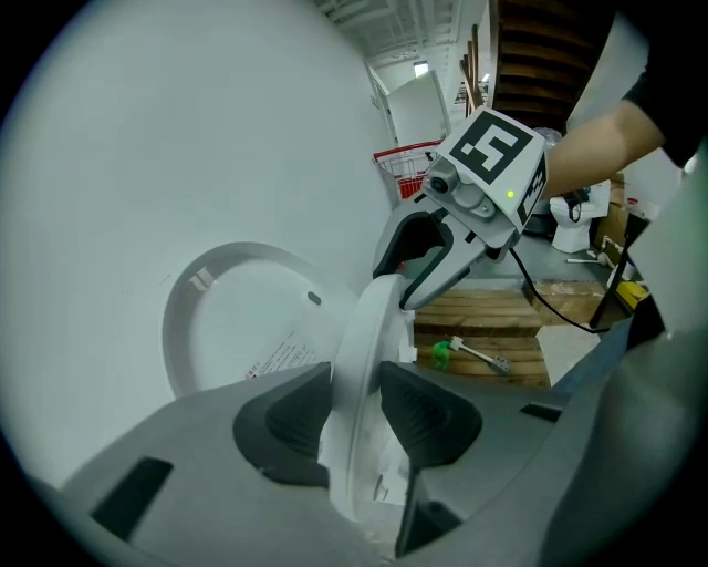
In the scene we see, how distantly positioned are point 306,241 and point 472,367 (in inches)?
40.22

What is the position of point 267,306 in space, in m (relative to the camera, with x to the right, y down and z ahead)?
(-0.153, 0.044, 0.272)

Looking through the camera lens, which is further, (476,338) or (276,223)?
(476,338)

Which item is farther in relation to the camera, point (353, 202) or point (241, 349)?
point (353, 202)

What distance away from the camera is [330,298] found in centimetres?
38.5

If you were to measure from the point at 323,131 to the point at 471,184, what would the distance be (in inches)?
25.21

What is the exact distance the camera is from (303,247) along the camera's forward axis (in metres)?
0.423

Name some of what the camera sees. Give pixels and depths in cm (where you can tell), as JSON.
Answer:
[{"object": "white plastic ring-shaped toilet seat", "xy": [372, 322]}, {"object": "printed label", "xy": [283, 356], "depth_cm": 27.4}, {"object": "pale handle", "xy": [477, 353], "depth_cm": 79.1}]

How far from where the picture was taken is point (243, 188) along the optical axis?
27.2 cm

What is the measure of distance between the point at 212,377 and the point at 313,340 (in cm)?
19.9

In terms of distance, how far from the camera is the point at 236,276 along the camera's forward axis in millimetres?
237

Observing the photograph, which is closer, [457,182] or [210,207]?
[457,182]

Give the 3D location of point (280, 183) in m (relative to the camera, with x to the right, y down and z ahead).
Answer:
(-0.179, -0.236, 0.351)

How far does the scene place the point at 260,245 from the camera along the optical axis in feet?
0.797

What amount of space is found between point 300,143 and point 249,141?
181mm

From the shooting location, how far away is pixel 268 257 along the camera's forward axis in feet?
0.906

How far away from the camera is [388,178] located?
3.754ft

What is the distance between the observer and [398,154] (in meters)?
0.952
